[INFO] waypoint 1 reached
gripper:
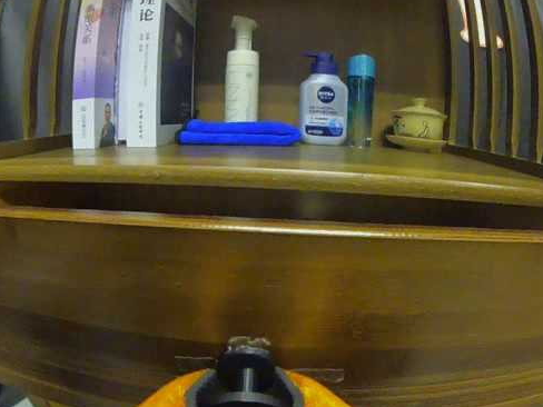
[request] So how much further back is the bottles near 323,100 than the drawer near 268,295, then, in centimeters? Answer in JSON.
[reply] {"answer_cm": 30.5}
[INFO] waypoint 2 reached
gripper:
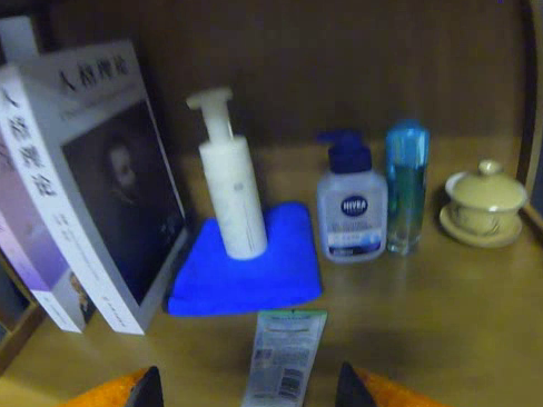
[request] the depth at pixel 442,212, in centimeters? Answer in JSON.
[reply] {"answer_cm": 36.0}
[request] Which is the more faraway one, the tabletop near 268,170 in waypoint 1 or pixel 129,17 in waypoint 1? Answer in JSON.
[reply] {"answer": "pixel 129,17 in waypoint 1"}
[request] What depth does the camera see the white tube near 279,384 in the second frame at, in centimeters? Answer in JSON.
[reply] {"answer_cm": 19.1}
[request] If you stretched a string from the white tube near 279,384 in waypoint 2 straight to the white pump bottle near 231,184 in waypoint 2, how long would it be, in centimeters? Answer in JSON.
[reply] {"answer_cm": 18.3}
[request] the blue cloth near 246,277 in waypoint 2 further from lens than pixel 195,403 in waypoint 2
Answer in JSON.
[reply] {"answer": true}
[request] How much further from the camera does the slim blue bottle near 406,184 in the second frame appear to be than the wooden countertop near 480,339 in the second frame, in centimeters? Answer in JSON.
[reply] {"answer_cm": 6.5}
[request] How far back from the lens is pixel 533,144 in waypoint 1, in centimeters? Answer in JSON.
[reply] {"answer_cm": 30.6}
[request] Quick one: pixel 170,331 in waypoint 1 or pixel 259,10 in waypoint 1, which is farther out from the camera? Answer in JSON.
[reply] {"answer": "pixel 259,10 in waypoint 1"}
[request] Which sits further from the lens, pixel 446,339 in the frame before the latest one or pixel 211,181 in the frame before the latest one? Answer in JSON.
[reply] {"answer": "pixel 211,181 in the frame before the latest one"}
